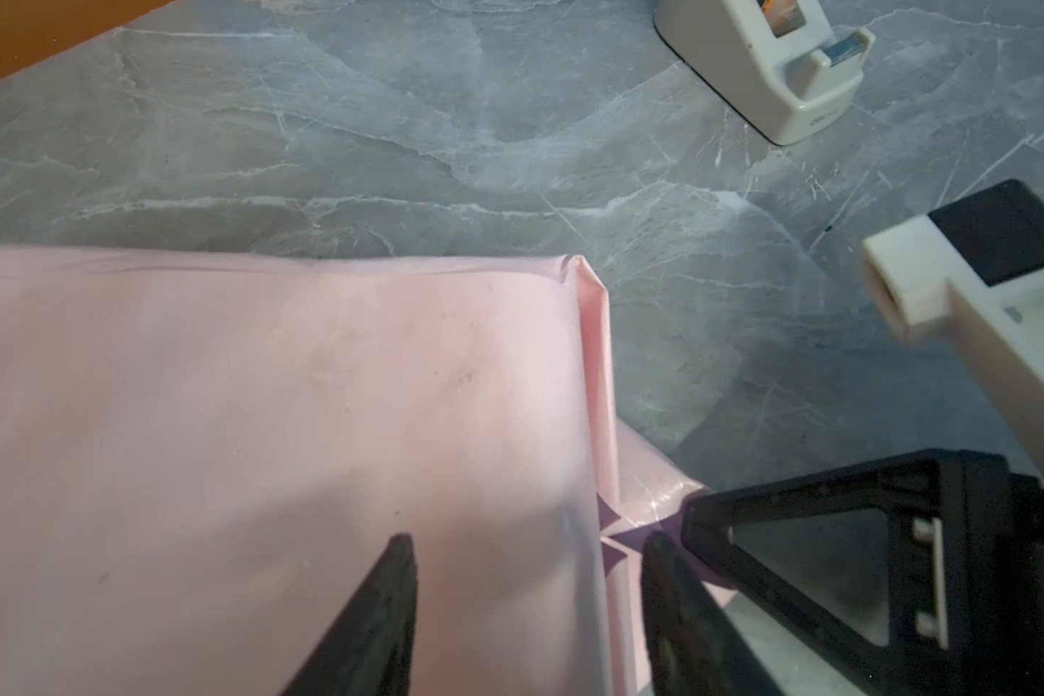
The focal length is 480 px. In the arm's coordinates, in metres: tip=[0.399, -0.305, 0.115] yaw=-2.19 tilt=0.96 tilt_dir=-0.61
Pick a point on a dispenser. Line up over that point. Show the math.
Dispenser: at (760, 27)
Going straight down, the gripper lands at: (530, 565)
Error right in the image ≈ 0.121 m
Error up in the image ≈ 0.228 m
Image right, in the arm's axes = (cos(yaw), sin(yaw)) = (cos(-2.19), sin(-2.19)) = (-0.580, -0.814)
Image up, in the arm's axes = (-sin(yaw), cos(yaw)) = (0.814, -0.580)
Move = error right × image right + error up × image up = 0.121 × (-0.580, -0.814) + 0.228 × (0.814, -0.580) = (0.115, -0.231) m
Target = tip + move = (0.399, -0.305) + (0.115, -0.231) = (0.514, -0.536) m
Distance to move = √(0.115² + (-0.231)²) = 0.258 m
Lined up before moving (within 0.02 m)? 0.258 ≥ 0.02, so no
